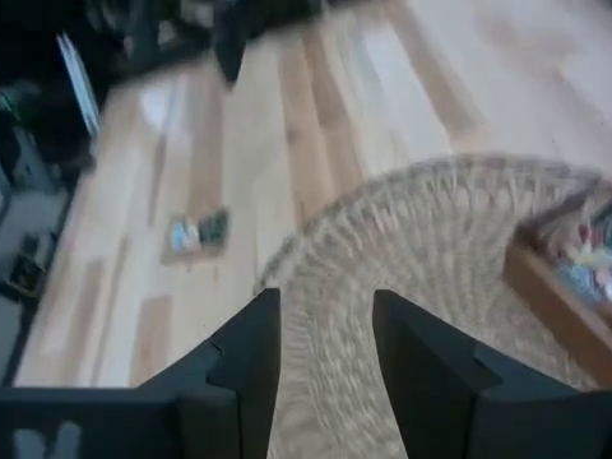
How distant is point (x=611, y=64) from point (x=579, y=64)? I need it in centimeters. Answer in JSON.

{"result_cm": 2.7}

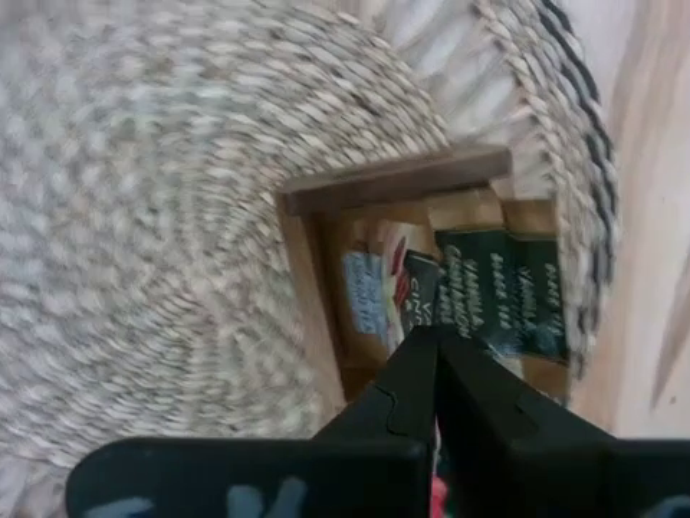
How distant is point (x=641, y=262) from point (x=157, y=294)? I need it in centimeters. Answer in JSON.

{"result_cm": 22.3}

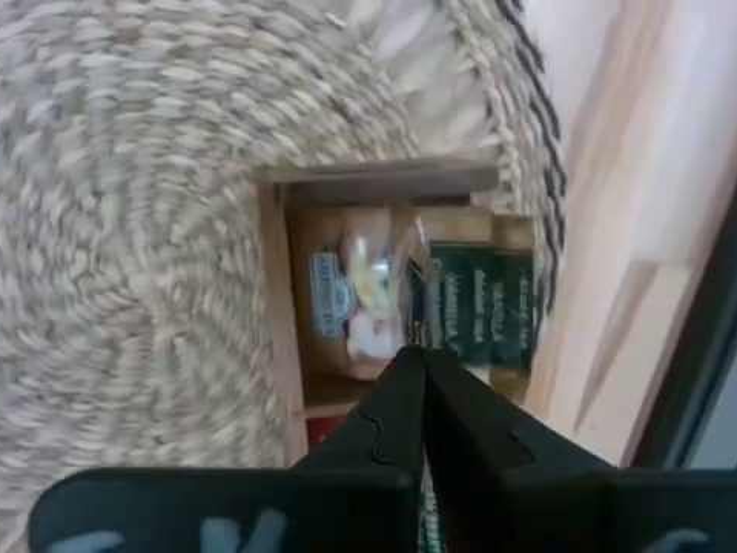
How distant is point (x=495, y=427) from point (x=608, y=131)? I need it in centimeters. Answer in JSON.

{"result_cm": 20.8}

